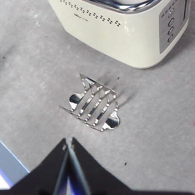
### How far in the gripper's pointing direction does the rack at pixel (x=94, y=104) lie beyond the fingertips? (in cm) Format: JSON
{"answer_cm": 32.4}

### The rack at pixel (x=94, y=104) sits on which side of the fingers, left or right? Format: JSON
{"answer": "right"}

